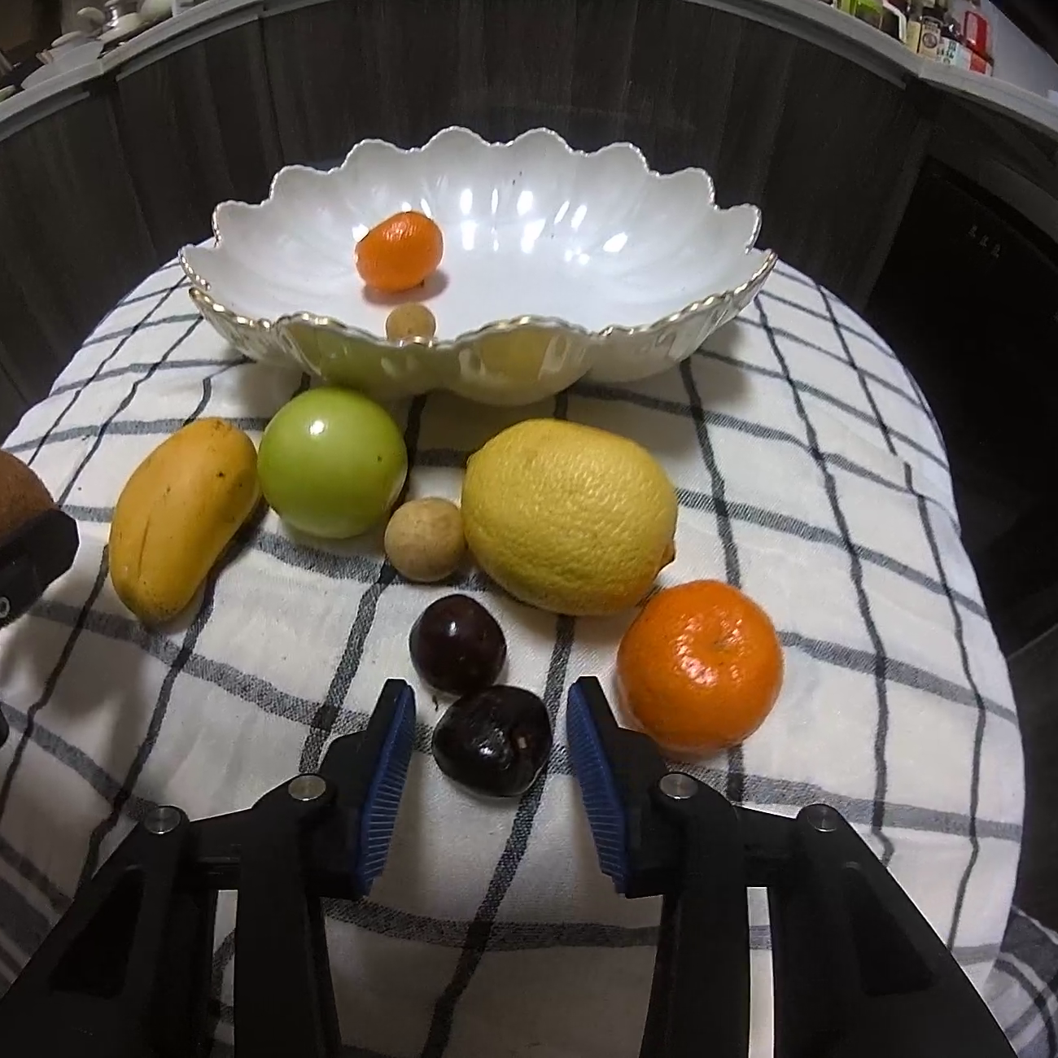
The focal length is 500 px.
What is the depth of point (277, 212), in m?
0.232
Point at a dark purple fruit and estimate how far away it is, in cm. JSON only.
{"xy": [492, 738], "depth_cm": 11.4}
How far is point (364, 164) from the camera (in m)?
0.257
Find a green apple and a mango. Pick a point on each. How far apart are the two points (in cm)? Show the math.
Green apple: pixel (332, 461), depth ≈ 13.9 cm
Mango: pixel (180, 517), depth ≈ 13.9 cm
Offset in the image plane ≈ 5.6 cm
Depth offset = 13.9 - 13.9 = 0.0 cm
Straight-line distance = √(offset in the image plane² + depth offset²) = √(5.6² + 0.0²) = 5.6 cm
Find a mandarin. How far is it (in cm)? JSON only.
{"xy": [700, 663], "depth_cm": 11.3}
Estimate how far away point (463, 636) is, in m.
0.127
